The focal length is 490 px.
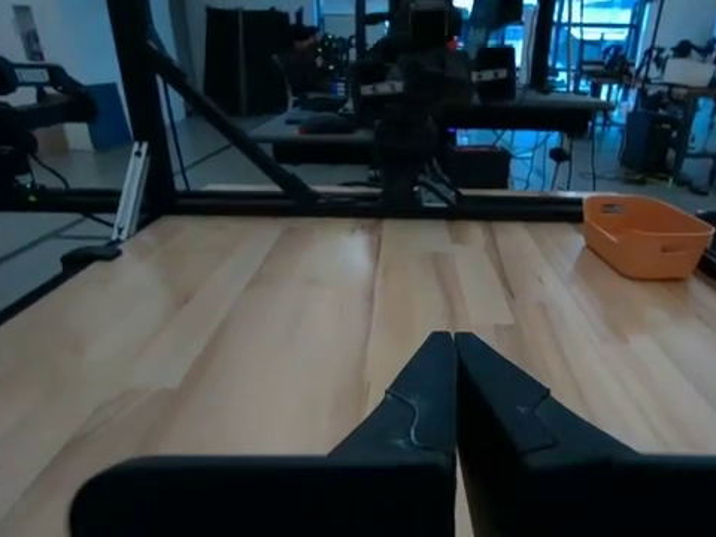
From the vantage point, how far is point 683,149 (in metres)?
4.146

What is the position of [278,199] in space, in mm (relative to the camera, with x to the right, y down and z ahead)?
(-121, -107, 767)

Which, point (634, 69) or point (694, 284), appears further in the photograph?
point (634, 69)

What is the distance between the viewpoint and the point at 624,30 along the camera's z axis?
4636 mm

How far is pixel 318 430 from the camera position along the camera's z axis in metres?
0.324

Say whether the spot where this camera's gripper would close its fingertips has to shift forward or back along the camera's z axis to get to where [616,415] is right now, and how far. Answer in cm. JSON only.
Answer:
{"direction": "forward", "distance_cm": 21.7}

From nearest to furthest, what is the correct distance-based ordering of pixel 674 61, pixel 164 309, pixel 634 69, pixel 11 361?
pixel 11 361
pixel 164 309
pixel 674 61
pixel 634 69

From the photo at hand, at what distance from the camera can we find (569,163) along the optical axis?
1302 mm

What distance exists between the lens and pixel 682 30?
4.575m

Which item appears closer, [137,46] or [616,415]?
[616,415]

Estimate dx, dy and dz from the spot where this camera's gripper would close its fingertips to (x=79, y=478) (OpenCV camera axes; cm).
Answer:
(-18.3, 10.4, 19.0)

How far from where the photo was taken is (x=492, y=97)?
0.548 metres

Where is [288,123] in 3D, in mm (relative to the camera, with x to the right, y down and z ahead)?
(-161, -345, 1171)

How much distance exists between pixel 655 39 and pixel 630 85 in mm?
510

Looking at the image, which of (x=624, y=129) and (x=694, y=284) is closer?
(x=694, y=284)

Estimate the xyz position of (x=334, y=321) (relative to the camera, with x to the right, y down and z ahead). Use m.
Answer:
(-0.020, 0.049, 0.456)

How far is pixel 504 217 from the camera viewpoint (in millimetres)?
717

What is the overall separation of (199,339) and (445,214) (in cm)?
42.3

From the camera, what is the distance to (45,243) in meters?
2.976

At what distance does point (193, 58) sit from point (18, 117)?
5.794 meters

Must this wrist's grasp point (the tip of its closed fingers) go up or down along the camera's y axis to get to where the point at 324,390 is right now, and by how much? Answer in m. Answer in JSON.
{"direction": "down", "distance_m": 0.071}

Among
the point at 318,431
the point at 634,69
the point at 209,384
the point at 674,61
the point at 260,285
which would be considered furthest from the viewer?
the point at 634,69

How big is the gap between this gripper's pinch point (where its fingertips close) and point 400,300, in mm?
384

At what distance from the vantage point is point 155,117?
2.309ft

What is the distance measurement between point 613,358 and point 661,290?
170 millimetres

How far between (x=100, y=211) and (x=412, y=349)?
0.584 meters

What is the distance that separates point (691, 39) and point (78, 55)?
6.119m
